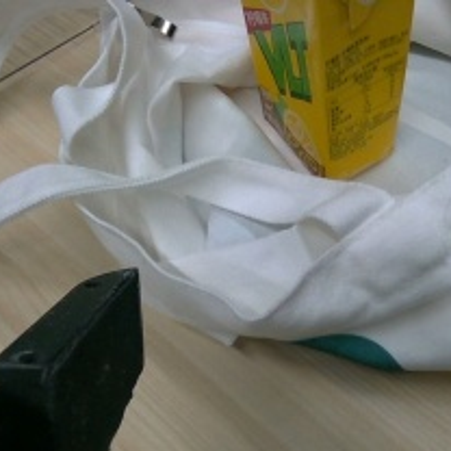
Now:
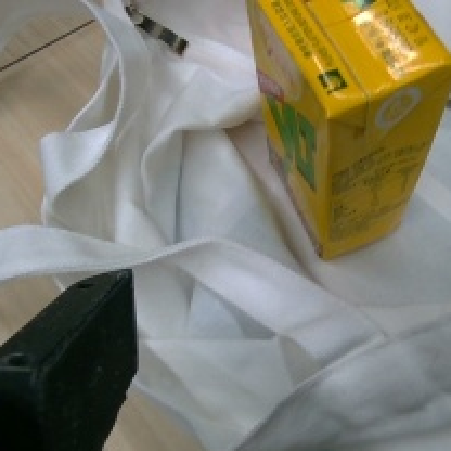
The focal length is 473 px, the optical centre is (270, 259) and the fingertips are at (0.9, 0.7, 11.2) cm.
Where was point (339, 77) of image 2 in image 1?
out of view
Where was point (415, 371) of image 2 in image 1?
[430, 225]
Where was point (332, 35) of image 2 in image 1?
out of view
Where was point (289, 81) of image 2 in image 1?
out of view
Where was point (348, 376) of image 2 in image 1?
[367, 241]
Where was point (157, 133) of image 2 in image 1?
[158, 89]
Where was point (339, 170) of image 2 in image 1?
[330, 57]
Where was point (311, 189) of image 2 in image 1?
[307, 103]
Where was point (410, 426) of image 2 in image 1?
[436, 283]
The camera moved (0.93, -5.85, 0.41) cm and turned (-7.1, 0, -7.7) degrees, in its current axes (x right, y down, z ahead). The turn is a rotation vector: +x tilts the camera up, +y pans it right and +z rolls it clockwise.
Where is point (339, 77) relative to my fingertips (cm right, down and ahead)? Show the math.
Match in image 1: out of view, so can't triangulate
Depth ~ 12.6 cm
Right of the camera = (x - centre x) * depth / focal length = (339 - 270) * 12.6 / 473 = 1.8 cm
Down from the camera = (y - centre y) * depth / focal length = (77 - 259) * 12.6 / 473 = -4.8 cm
Offset = (right, down, depth) - fingertips = (1.8, -4.8, 12.6) - (0.9, 0.7, 11.2) = (0.9, -5.5, 1.4) cm
Between the fingers? no
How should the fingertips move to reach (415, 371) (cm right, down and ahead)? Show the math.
Match in image 1: (430, 225)
Lens distortion: small
Without the rotation = (430, 225) rotated by (7.1, 0, 7.7) degrees = (439, 188)
Parallax in y = 188 - 371 = -183 px
Pixels from centre = 188 - 259 = -71 px
Depth = (focal length * move down - pixels from centre * move ahead) / parallax = (473 * (-5.85) - (-71) * 0.41) / (-183) = (-2767.05 - (-29.11)) / (-183) = -2737.94 / (-183) = 15.0 cm
Right of the camera = (x - centre x) * depth / focal length = (415 - 270) * 15.0 / 473 = 4.6 cm
Down from the camera = (y - centre y) * depth / focal length = (371 - 259) * 15.0 / 473 = 3.6 cm
Offset = (right, down, depth) - fingertips = (4.6, 3.6, 15.0) - (0.9, 0.7, 11.2) = (3.7, 2.9, 3.8) cm
Between the fingers? no
